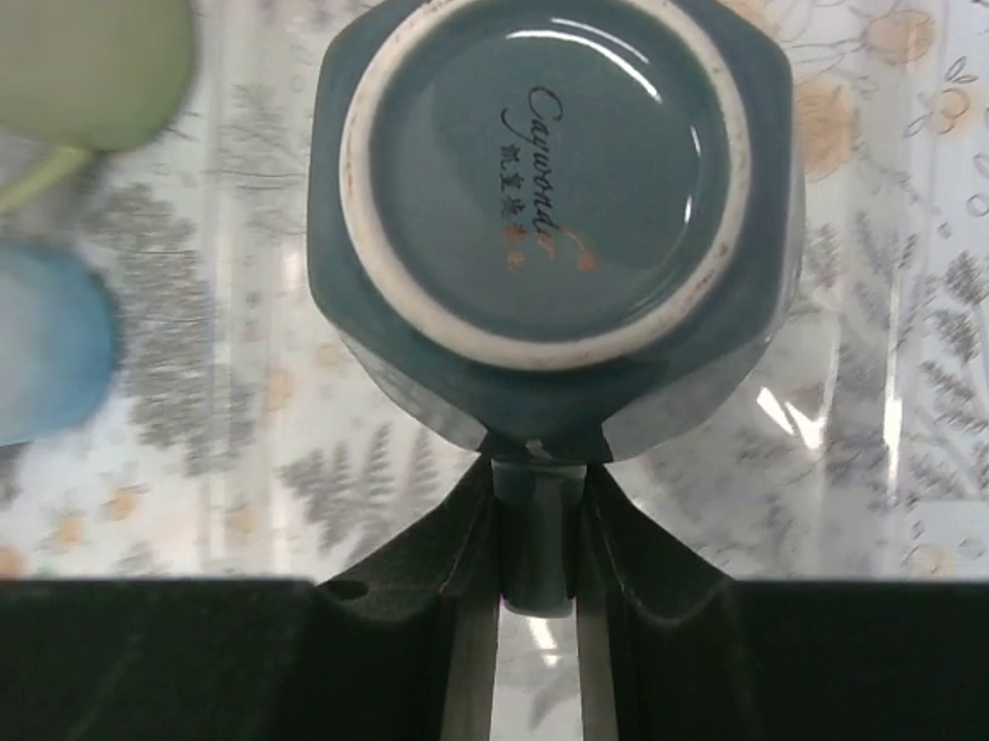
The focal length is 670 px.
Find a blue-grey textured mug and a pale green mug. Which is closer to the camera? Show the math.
Blue-grey textured mug: at (555, 212), depth ≈ 8.4 cm
Pale green mug: at (96, 33), depth ≈ 23.1 cm
Comparison: 8.4 < 23.1
Closer to the camera: blue-grey textured mug
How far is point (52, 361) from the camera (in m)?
0.259
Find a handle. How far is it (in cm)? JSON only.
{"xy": [62, 160], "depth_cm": 26.6}
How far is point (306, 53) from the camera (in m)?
0.260
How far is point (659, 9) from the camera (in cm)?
8.2
